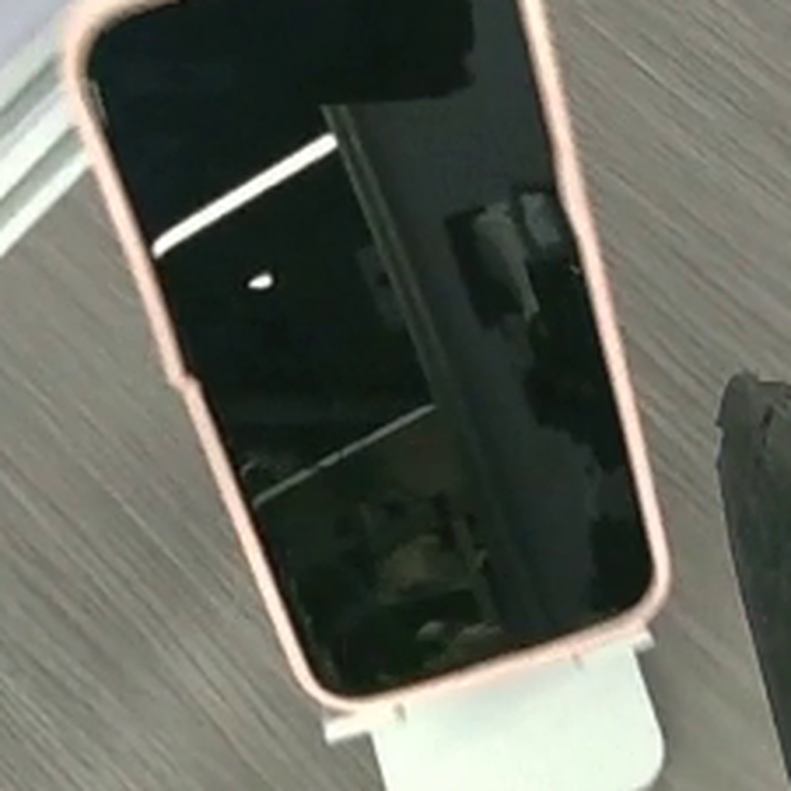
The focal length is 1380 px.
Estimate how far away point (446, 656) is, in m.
0.262
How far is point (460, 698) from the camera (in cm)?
32.3
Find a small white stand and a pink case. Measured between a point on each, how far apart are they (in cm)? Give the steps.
Small white stand: pixel (523, 747), depth: about 31.9 cm
Pink case: pixel (372, 299), depth: about 22.9 cm
Difference in the image plane: about 11.3 cm
Depth difference = 31.9 - 22.9 = 9.0 cm
Distance = sqrt(difference in the image plane^2 + depth difference^2) = sqrt(11.3^2 + 9.0^2) = 14.4 cm
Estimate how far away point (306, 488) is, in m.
0.242
